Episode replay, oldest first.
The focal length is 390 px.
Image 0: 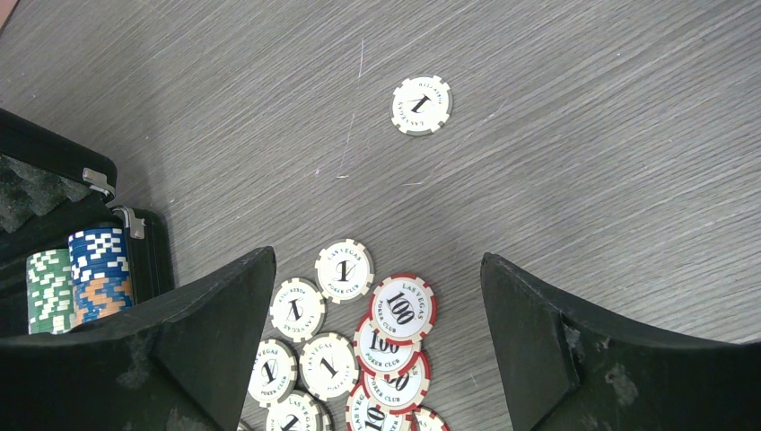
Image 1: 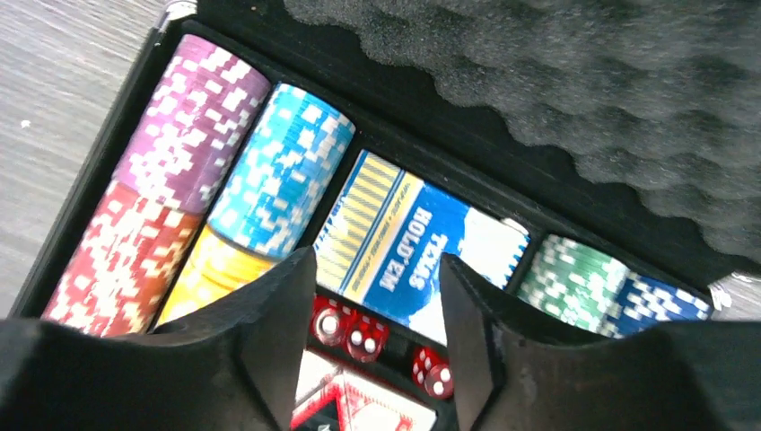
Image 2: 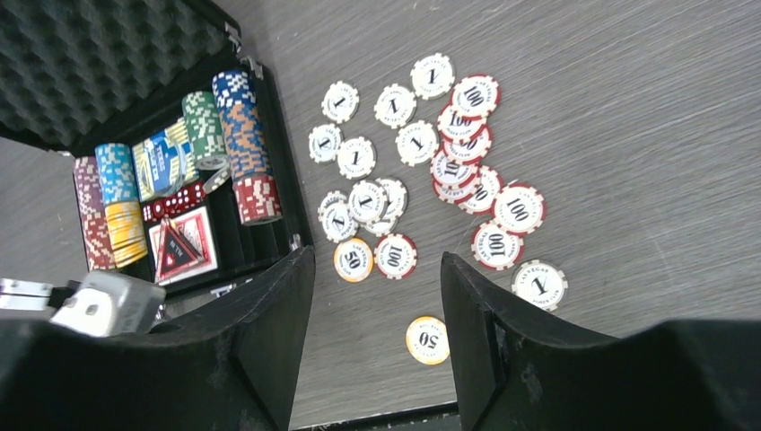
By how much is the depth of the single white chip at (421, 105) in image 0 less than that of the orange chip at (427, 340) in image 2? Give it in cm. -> 9.0
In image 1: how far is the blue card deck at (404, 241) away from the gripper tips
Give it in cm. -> 3.5
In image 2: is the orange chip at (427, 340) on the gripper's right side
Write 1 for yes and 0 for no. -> 1
